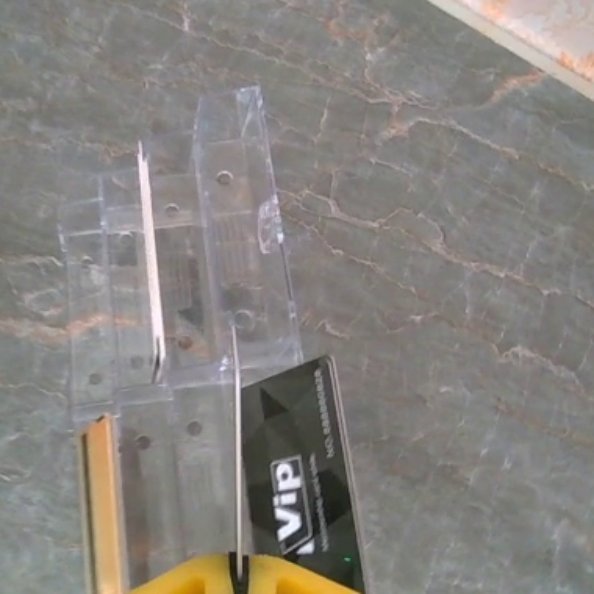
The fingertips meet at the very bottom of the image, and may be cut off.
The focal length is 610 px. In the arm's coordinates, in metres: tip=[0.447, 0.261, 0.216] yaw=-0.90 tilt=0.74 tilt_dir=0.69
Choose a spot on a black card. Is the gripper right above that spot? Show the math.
Black card: at (310, 472)
Spot straight below the gripper: (251, 553)
Error right in the image: about 0.019 m
Error up in the image: about 0.027 m
Image right, in the arm's axes = (cos(yaw), sin(yaw)) = (cos(-0.90), sin(-0.90)) = (0.622, -0.783)
Image up, in the arm's axes = (-sin(yaw), cos(yaw)) = (0.783, 0.622)
Move = error right * image right + error up * image up = 0.019 * (0.622, -0.783) + 0.027 * (0.783, 0.622) = (0.033, 0.002) m
Goal = tip + move = (0.447, 0.261) + (0.033, 0.002) = (0.480, 0.263) m
Length of the move = sqrt(0.033^2 + 0.002^2) = 0.033 m
Lined up (within 0.02 m)? 0.033 >= 0.02, so no
